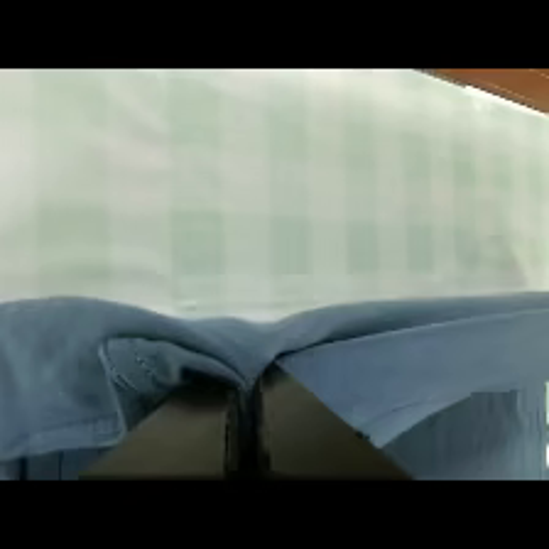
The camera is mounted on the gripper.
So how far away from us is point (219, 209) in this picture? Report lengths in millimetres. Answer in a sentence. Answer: In camera coordinates, point (219, 209) has a depth of 365 mm.
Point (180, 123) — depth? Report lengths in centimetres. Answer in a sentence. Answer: The estimated depth of point (180, 123) from the camera is 35.0 cm.
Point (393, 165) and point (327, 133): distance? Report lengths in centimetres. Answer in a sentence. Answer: Going straight from point (393, 165) to point (327, 133) covers 7.7 cm.
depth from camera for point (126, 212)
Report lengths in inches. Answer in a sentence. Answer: The estimated depth of point (126, 212) from the camera is 12.8 in.
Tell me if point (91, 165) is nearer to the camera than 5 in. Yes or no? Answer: no
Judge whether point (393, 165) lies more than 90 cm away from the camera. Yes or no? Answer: no
